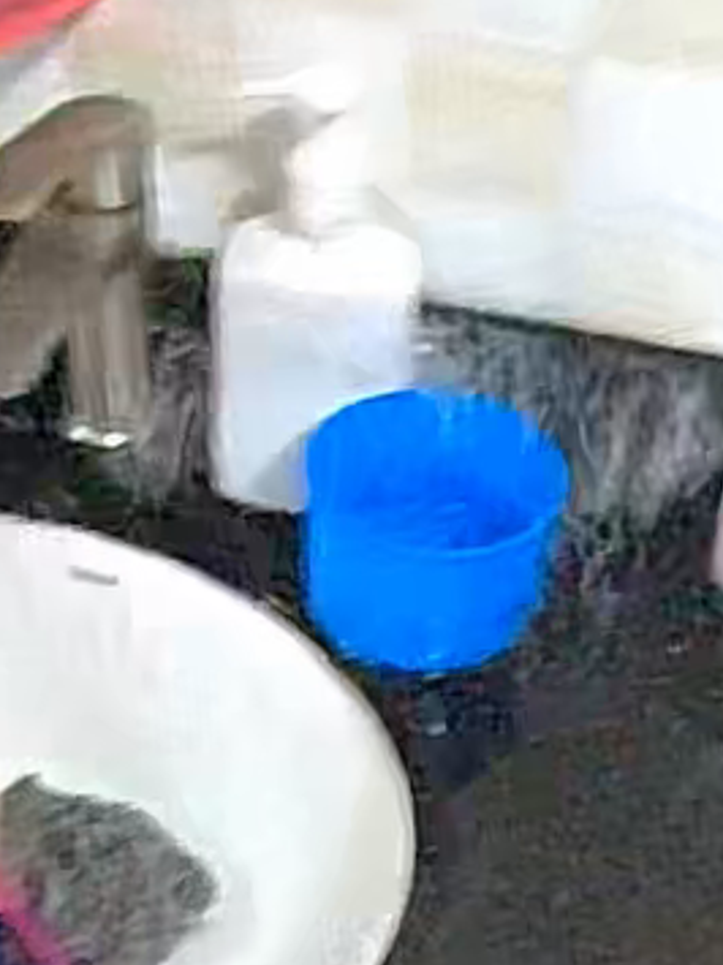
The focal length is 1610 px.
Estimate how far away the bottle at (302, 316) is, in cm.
68.9
